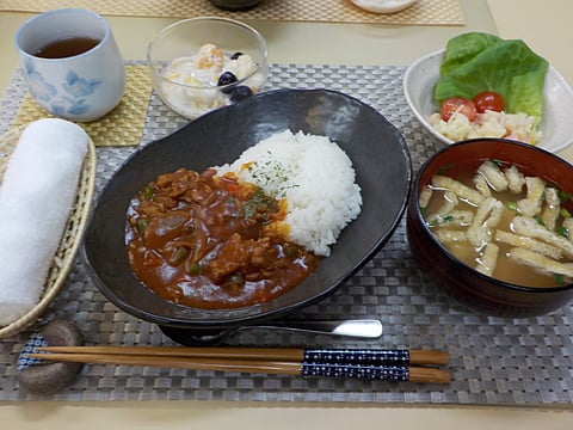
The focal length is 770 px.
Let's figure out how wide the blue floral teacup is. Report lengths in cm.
8.6 cm

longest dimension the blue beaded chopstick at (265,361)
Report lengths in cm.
23.5 cm

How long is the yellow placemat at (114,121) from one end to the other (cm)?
10.5 cm

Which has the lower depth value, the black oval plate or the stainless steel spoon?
the stainless steel spoon

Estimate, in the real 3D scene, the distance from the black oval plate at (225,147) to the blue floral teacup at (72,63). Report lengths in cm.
11.9 cm

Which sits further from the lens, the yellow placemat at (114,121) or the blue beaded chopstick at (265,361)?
the yellow placemat

